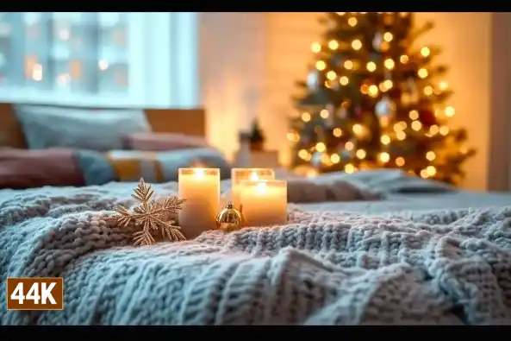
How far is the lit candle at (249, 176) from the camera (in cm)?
114.1
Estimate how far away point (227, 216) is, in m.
0.936
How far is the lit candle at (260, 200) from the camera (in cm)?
98.9
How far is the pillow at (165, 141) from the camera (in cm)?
206.1
